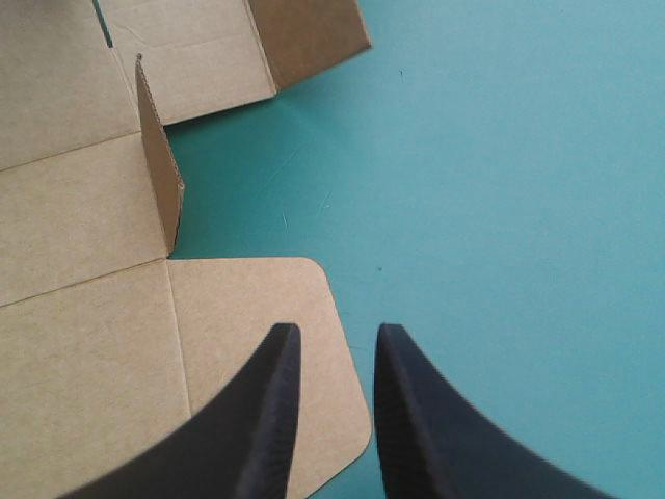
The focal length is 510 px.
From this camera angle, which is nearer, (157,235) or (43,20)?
(157,235)

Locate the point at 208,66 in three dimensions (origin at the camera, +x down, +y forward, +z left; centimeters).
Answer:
(-13.1, 42.4, 10.1)

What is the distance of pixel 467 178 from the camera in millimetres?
365

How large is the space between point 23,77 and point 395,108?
302mm

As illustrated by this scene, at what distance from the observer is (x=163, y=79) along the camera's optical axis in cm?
41.9

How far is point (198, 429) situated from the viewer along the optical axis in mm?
75

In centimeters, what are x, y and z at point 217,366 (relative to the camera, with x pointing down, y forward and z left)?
(8.5, 31.1, 6.9)

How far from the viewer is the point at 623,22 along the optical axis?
16.80 inches

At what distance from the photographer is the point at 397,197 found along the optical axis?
361mm

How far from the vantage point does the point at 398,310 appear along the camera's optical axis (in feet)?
1.06

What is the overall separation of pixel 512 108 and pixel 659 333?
18.3cm

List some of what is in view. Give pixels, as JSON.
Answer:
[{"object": "cover", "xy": [247, 348]}]

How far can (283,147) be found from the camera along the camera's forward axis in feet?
1.26

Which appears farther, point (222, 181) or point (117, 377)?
point (222, 181)

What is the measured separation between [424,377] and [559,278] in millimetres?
268

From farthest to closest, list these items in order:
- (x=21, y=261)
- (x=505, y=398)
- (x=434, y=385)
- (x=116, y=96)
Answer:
1. (x=116, y=96)
2. (x=21, y=261)
3. (x=505, y=398)
4. (x=434, y=385)

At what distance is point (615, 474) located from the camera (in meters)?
0.28

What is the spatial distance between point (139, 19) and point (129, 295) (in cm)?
24.8
